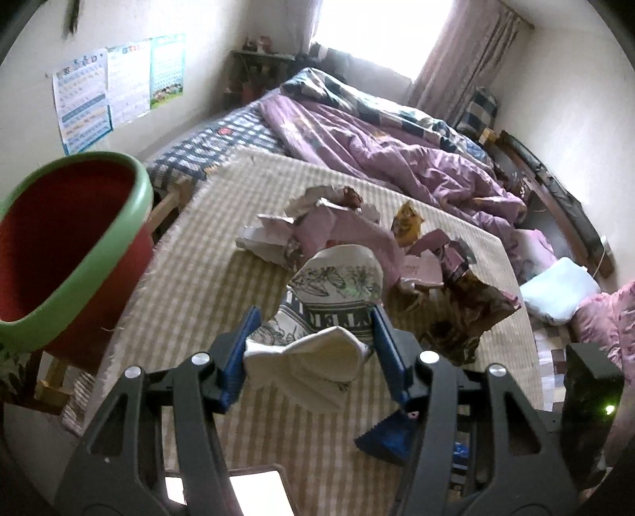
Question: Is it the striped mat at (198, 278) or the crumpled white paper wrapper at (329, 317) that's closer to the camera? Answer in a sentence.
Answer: Of the striped mat at (198, 278) and the crumpled white paper wrapper at (329, 317), the camera is closer to the crumpled white paper wrapper.

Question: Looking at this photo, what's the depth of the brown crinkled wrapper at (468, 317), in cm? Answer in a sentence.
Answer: Looking through the camera, the brown crinkled wrapper at (468, 317) is about 20.6 cm away.

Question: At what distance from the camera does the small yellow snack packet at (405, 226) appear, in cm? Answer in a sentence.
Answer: The distance from the camera to the small yellow snack packet at (405, 226) is 28.4 cm.

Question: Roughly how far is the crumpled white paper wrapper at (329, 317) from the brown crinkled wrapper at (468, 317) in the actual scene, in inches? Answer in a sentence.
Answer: The distance separating the crumpled white paper wrapper at (329, 317) and the brown crinkled wrapper at (468, 317) is roughly 7.2 in.

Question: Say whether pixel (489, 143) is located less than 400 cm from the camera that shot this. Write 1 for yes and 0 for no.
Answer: 1

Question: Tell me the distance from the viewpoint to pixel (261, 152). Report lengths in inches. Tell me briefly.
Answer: Pixel (261, 152) has a depth from the camera of 13.9 in.

